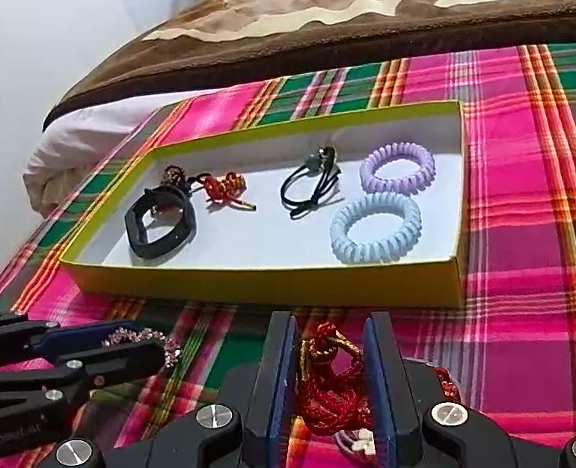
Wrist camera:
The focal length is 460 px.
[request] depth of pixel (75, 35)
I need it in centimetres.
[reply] I'd say 163 centimetres.
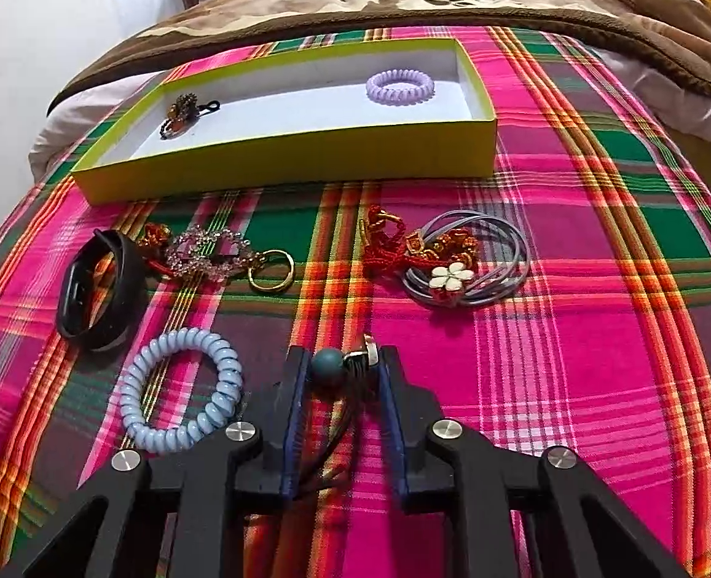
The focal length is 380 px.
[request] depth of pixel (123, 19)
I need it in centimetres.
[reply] I'd say 134 centimetres.
